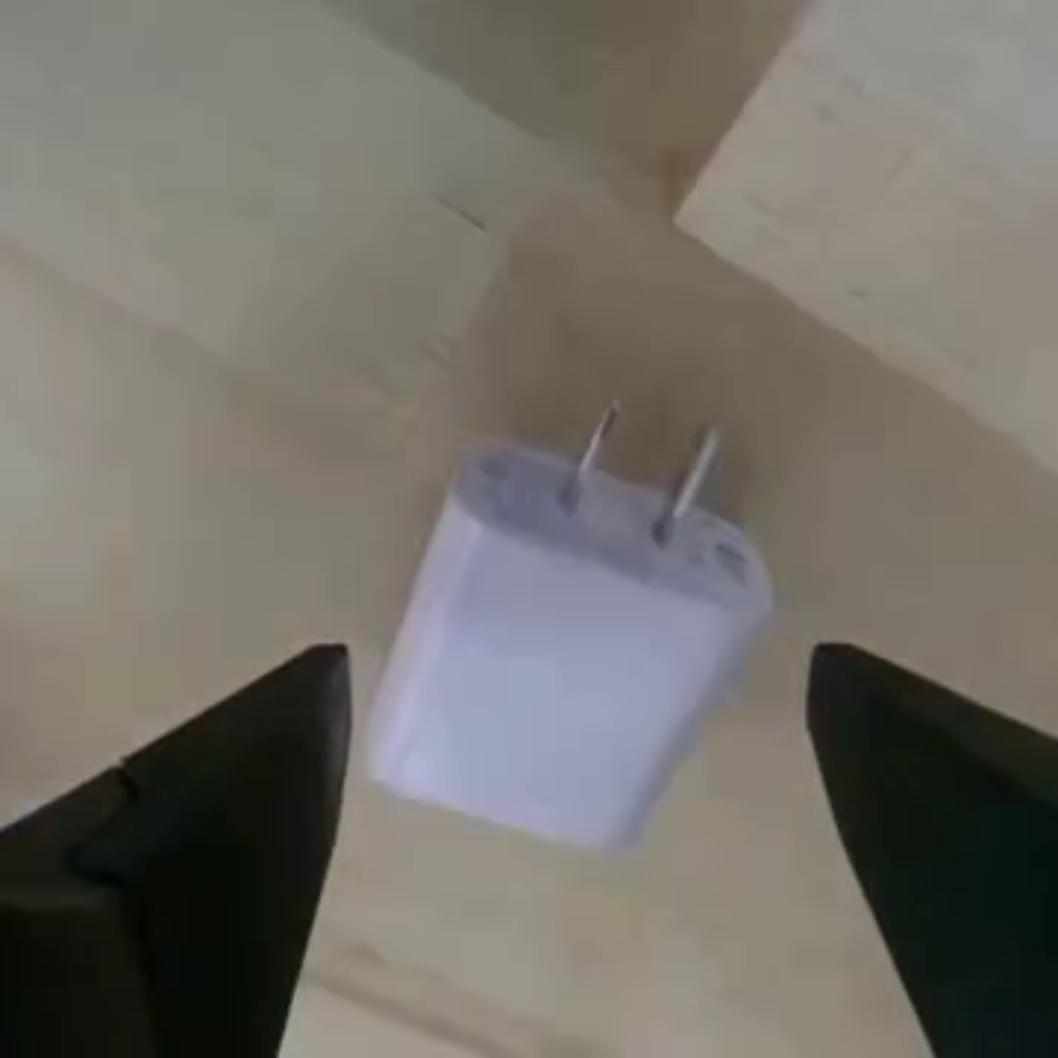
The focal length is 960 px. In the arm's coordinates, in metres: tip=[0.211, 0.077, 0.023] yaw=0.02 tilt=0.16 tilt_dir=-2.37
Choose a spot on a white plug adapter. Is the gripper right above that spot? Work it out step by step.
White plug adapter: at (568, 636)
Spot straight below the gripper: (596, 683)
Gap right in the picture ≈ -0.004 m
Gap up in the picture ≈ 0.008 m
Picture right, in the arm's axes = (cos(yaw), sin(yaw)) = (cos(0.02), sin(0.02)) = (1.000, 0.020)
Picture up, in the arm's axes = (-sin(yaw), cos(yaw)) = (-0.020, 1.000)
Move = gap right × picture right + gap up × picture up = -0.004 × (1.000, 0.020) + 0.008 × (-0.020, 1.000) = (-0.004, 0.008) m
Goal = tip + move = (0.211, 0.077) + (-0.004, 0.008) = (0.207, 0.085) m
Distance to move = √((-0.004)² + 0.008²) = 0.009 m
Lined up (within 0.02 m)? 0.009 < 0.02, so yes
